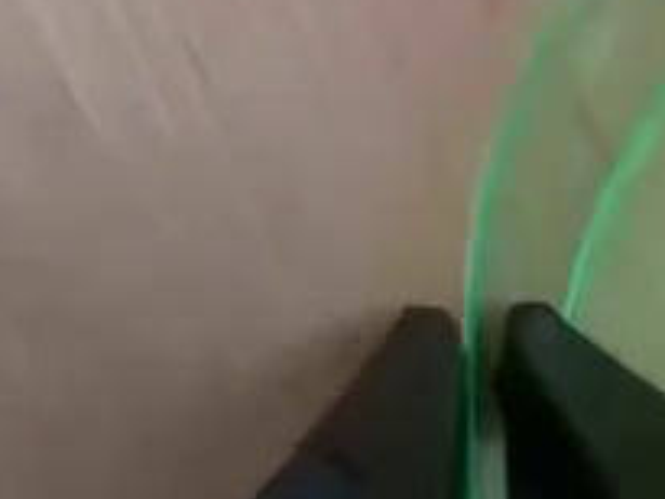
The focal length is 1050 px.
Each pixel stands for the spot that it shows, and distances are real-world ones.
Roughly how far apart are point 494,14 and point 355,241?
28 mm

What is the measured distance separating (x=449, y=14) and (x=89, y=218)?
0.041m

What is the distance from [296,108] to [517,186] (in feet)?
0.078

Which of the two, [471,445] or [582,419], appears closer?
[582,419]

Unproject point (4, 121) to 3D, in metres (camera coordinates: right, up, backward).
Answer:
(-0.029, 0.012, -0.094)

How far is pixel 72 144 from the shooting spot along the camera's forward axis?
0.316 feet

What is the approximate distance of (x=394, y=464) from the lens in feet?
0.236

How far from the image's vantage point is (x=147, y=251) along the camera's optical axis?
0.322 feet

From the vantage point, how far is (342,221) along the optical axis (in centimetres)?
10.3

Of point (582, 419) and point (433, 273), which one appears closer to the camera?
point (582, 419)

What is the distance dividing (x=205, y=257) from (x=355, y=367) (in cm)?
1.9

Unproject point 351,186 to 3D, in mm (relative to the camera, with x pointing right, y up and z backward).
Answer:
(2, 6, -103)

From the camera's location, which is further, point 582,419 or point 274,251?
point 274,251

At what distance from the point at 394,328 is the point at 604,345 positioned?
0.026 m

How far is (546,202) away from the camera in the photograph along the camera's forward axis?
4.23 inches

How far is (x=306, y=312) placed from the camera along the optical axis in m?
0.103

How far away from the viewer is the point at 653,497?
0.068 meters

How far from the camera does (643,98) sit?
110mm

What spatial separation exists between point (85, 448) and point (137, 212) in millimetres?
22

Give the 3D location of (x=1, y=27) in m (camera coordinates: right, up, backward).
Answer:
(-0.030, 0.020, -0.094)

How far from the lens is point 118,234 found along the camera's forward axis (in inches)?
3.83
